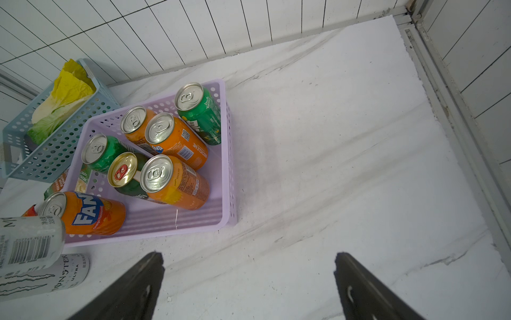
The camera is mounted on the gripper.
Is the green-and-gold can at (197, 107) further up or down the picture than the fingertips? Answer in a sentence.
The green-and-gold can at (197, 107) is further up in the picture.
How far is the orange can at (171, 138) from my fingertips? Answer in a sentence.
Distance is 9.5 in.
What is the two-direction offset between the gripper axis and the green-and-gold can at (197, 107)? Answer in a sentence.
To line the gripper up with the green-and-gold can at (197, 107) in its own frame, it should move 3.4 in left and 1.1 in up.
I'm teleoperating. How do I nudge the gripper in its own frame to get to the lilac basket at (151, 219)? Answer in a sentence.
Using the gripper's own axes, the move from the fingertips to the lilac basket at (151, 219) is 7.9 in left, 7.0 in down and 8.4 in forward.
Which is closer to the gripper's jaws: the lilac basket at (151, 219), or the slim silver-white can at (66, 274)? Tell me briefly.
Should be the lilac basket.
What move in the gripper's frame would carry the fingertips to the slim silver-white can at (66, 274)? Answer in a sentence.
Move the gripper 13.3 in left, 9.2 in down and 5.5 in forward.
